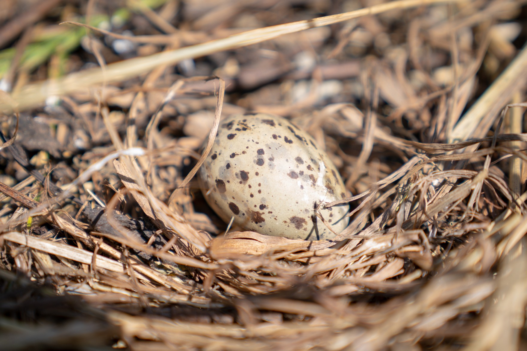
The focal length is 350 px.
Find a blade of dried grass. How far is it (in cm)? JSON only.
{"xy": [119, 255], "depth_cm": 8.2}
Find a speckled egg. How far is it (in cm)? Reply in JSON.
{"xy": [273, 179], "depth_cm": 8.7}
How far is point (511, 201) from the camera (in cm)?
8.0
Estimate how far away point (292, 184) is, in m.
0.087
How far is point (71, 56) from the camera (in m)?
0.125
